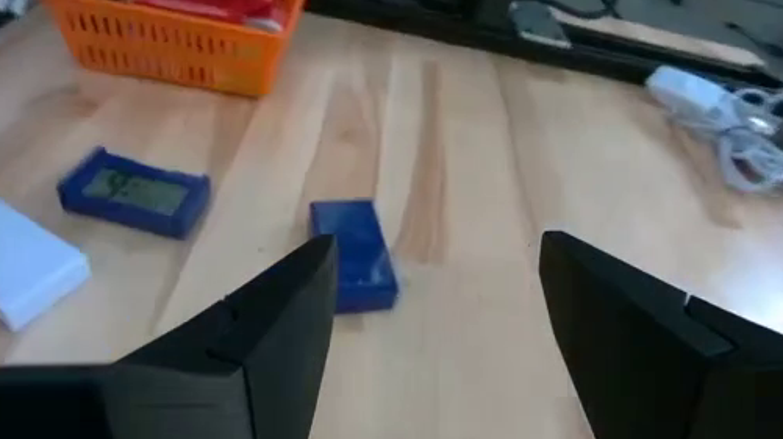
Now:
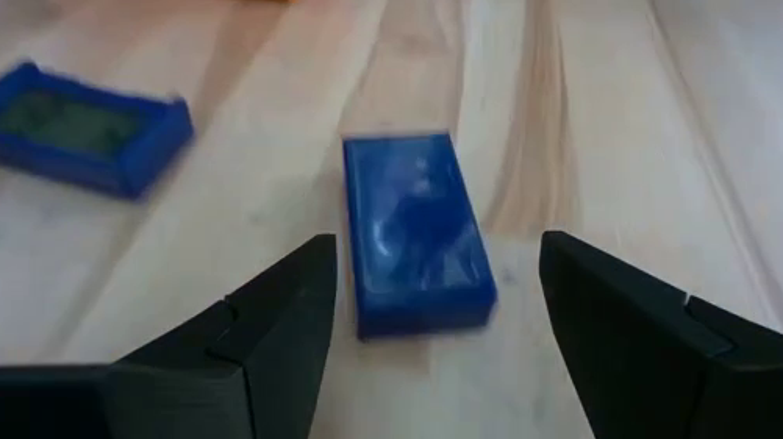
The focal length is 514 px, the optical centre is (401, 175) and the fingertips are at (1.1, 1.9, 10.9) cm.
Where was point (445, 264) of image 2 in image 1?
[371, 273]
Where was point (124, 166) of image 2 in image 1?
[177, 217]
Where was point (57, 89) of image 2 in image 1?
[123, 165]
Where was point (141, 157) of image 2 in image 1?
[187, 211]
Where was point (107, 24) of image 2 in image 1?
[133, 114]
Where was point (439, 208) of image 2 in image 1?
[367, 243]
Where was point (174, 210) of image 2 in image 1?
[207, 245]
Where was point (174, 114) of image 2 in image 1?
[202, 184]
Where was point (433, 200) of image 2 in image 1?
[364, 238]
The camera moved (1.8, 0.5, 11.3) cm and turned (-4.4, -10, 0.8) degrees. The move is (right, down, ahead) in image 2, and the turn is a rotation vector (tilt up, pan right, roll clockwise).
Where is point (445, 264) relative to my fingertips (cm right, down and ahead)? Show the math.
In image 1: (371, 273)
Lens distortion: small
Corrected for the turn = (371, 273) rotated by (4.4, 10, -0.8) degrees = (462, 233)
Parallax in y = 233 − 264 = -31 px
Pixels from centre = 233 − 175 = 58 px
Depth = (focal length × move down − pixels from centre × move ahead) / parallax = (514 × 0.5 − 58 × 11.3) / (-31) = (257 − 655.4) / (-31) = -398.4 / (-31) = 12.9 cm
Right of the camera = (x − centre x) × depth / focal length = (445 − 401) × 12.9 / 514 = 1.1 cm
Down from the camera = (y − centre y) × depth / focal length = (264 − 175) × 12.9 / 514 = 2.2 cm
From the fingertips = (right, down, depth) − fingertips = (1.1, 2.2, 12.9) − (1.1, 1.9, 10.9) = (0.0, 0.3, 2.0) cm
Would closing now pinch that exact spot? no
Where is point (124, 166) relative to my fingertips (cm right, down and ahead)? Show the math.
In image 1: (177, 217)
Lens distortion: small
Corrected for the turn = (177, 217) rotated by (4.4, 10, -0.8) degrees = (278, 178)
Parallax in x = 278 − 124 = 154 px
Pixels from centre = 278 − 401 = -123 px
Depth = (focal length × move right − pixels from centre × move ahead) / parallax = (514 × 1.8 − (-123) × 11.3) / 154 = (925.2 − (-1389.9)) / 154 = 2315.1 / 154 = 15.0 cm
Right of the camera = (x − centre x) × depth / focal length = (124 − 401) × 15.0 / 514 = -8.1 cm
Down from the camera = (y − centre y) × depth / focal length = (166 − 175) × 15.0 / 514 = -0.3 cm
From the fingertips = (right, down, depth) − fingertips = (-8.1, -0.3, 15.0) − (1.1, 1.9, 10.9) = (-9.2, -2.2, 4.1) cm
Would closing now pinch that exact spot? no
